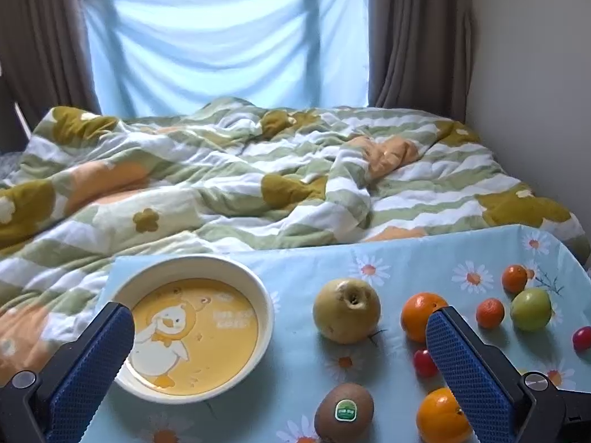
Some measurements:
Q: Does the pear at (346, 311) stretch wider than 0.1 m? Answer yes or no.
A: No
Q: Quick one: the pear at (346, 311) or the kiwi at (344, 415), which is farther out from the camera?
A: pear
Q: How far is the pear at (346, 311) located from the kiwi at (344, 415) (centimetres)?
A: 10.5
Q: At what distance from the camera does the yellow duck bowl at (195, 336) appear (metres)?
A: 0.357
